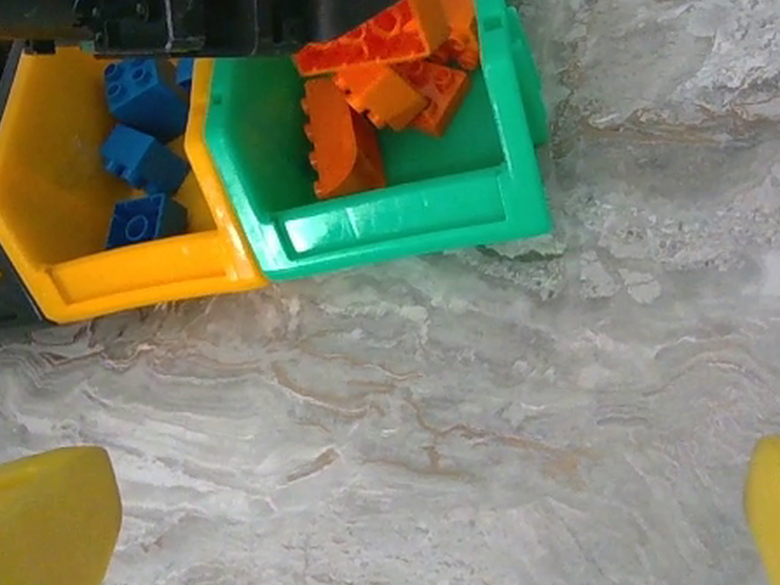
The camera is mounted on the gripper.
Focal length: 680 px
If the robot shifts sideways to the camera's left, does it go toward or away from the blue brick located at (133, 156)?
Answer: toward
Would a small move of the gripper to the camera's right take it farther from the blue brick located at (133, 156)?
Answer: yes
